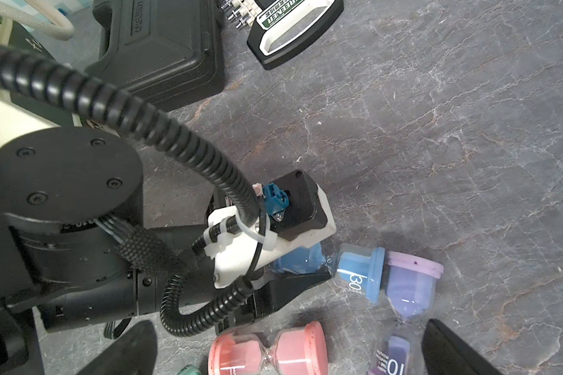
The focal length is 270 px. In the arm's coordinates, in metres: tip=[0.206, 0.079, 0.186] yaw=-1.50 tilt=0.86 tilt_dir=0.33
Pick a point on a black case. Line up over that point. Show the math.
Black case: at (155, 11)
Where the gripper would land: (348, 313)
Offset right in the picture ≈ -0.225 m
Offset up in the picture ≈ 0.347 m
Picture right, in the arm's axes = (cos(yaw), sin(yaw)) = (cos(-1.50), sin(-1.50)) = (0.071, -0.997)
Picture up, in the arm's axes = (-sin(yaw), cos(yaw)) = (0.997, 0.071)
Move = offset right * picture right + offset up * picture up = -0.225 * (0.071, -0.997) + 0.347 * (0.997, 0.071) = (0.330, 0.249) m
New position = tip + move = (0.206, 0.079) + (0.330, 0.249) = (0.536, 0.328) m
Distance to move = sqrt(0.330^2 + 0.249^2) = 0.413 m
Lined up before the move (within 0.02 m)? 0.413 >= 0.02, so no
